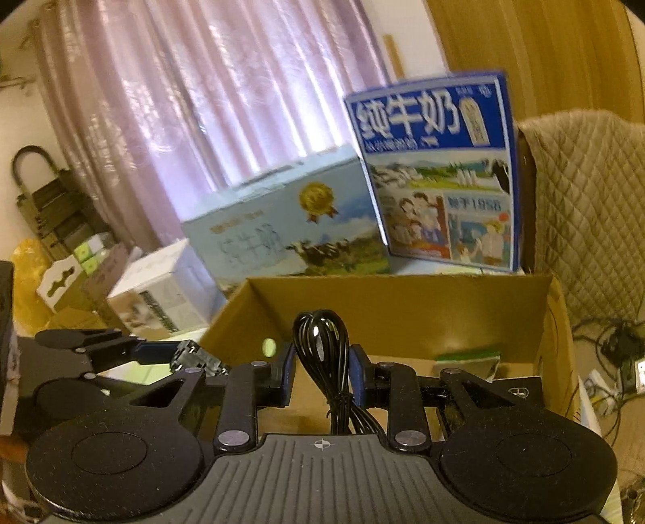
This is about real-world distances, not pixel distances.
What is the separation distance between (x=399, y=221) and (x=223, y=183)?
3.680 ft

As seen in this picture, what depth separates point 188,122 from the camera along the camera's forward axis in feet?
3.800

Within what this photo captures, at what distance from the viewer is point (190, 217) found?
414 millimetres

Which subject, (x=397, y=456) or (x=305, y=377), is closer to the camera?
(x=397, y=456)

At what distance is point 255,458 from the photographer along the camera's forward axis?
0.051 metres

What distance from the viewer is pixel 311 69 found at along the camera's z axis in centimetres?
102.6

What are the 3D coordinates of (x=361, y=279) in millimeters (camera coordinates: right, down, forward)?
(38, 0, 289)

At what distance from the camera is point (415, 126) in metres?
0.337

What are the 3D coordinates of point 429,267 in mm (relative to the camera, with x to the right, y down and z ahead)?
(169, -18, 459)

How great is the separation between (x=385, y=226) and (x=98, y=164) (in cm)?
173.9

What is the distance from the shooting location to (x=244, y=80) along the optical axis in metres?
1.064

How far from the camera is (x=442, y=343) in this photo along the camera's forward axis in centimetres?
30.2

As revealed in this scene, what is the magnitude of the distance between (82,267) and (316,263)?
1.417 m

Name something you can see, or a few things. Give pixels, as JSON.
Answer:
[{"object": "bundled black cable", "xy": [322, 350]}]

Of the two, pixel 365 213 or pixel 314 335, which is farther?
pixel 365 213

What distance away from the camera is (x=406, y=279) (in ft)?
0.876

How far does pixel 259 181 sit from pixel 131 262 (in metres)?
0.938

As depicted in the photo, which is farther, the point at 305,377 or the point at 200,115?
the point at 200,115
